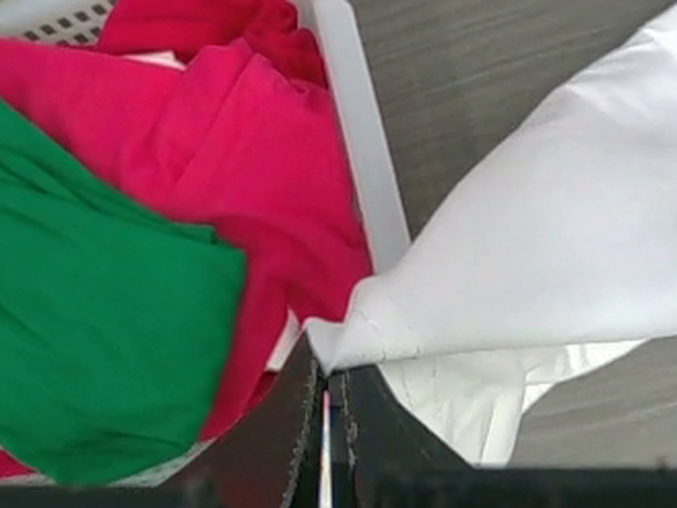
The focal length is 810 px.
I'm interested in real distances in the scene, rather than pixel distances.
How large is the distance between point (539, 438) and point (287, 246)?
16.6cm

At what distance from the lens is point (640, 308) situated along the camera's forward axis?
0.945ft

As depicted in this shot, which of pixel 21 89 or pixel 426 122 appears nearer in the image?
pixel 21 89

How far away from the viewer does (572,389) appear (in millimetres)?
418

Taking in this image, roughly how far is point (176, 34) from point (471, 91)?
0.162m

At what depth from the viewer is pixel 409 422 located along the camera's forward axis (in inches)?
3.92

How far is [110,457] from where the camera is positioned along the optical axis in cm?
40.1

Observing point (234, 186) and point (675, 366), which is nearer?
point (234, 186)

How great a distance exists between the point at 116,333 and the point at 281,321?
8.0 centimetres

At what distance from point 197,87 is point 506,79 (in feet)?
0.564

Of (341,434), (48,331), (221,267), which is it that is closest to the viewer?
(341,434)

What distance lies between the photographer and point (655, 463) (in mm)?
402

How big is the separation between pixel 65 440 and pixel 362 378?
1.164ft

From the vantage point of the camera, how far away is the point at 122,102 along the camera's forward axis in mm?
406

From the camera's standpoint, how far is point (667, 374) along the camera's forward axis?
406 mm

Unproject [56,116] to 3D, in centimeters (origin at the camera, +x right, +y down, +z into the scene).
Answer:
(-14.2, -6.9, 41.1)

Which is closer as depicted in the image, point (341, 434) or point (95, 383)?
point (341, 434)

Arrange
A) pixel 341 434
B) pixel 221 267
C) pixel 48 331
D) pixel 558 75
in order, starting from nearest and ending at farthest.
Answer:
1. pixel 341 434
2. pixel 221 267
3. pixel 48 331
4. pixel 558 75

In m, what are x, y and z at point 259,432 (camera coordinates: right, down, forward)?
(-0.009, 0.021, 0.096)

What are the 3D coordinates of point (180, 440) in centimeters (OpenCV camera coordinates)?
(-7.8, 9.2, 40.0)

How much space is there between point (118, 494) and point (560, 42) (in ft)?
1.457

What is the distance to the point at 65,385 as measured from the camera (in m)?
0.413

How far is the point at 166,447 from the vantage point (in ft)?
1.308
